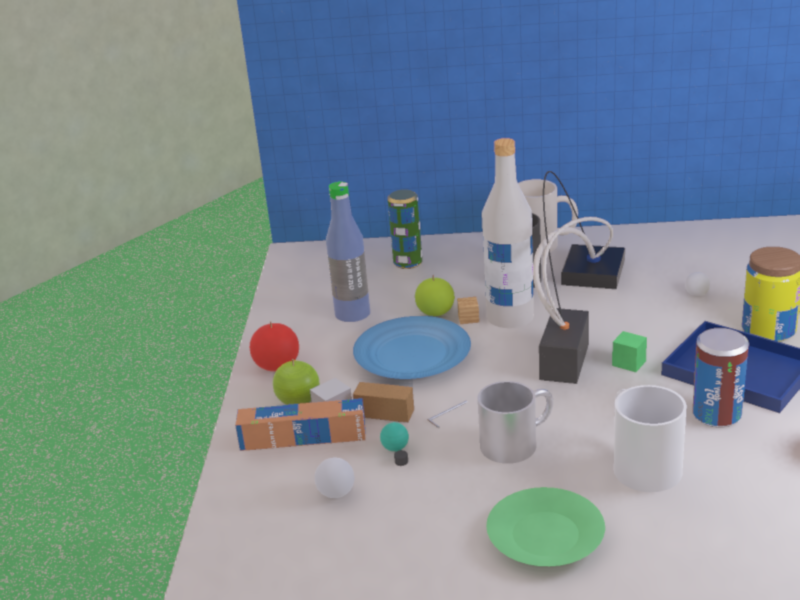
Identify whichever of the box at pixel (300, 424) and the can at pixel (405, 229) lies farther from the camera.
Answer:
The can
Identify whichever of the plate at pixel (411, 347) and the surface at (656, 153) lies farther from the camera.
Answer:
The surface at (656, 153)
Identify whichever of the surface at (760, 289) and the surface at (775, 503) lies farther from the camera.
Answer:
The surface at (760, 289)
